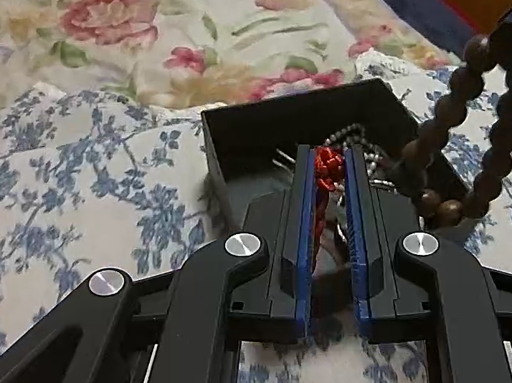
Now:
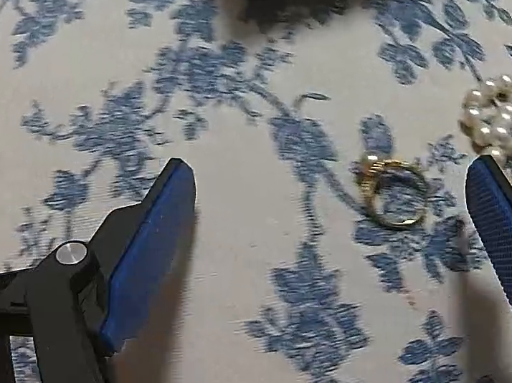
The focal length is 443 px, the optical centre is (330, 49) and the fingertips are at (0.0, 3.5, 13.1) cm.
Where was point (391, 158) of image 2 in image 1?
out of view
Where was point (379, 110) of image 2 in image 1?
out of view
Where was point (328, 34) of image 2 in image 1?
[327, 359]
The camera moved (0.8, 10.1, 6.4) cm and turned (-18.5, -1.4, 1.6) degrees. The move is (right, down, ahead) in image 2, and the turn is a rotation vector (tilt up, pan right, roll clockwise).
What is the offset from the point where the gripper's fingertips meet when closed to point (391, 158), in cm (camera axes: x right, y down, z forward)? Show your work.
Same point in image 1: out of view, so can't triangulate
Depth by eye ≈ 14.0 cm
Right of the camera = (x - centre x) × depth / focal length = (391 - 330) × 14.0 / 443 = 1.9 cm
Down from the camera = (y - centre y) × depth / focal length = (158 - 49) × 14.0 / 443 = 3.4 cm
Offset = (right, down, depth) - fingertips = (1.9, 3.4, 14.0) - (0.0, 3.5, 13.1) = (1.9, -0.1, 0.9) cm
If I closed now, would that point be between the fingertips? maybe
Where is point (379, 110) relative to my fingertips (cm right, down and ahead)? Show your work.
Same point in image 1: out of view, so can't triangulate
Depth by eye ≈ 15.2 cm
Right of the camera = (x - centre x) × depth / focal length = (379 - 330) × 15.2 / 443 = 1.7 cm
Down from the camera = (y - centre y) × depth / focal length = (110 - 49) × 15.2 / 443 = 2.1 cm
Offset = (right, down, depth) - fingertips = (1.7, 2.1, 15.2) - (0.0, 3.5, 13.1) = (1.7, -1.4, 2.1) cm
If I closed now, would that point be between the fingertips? no
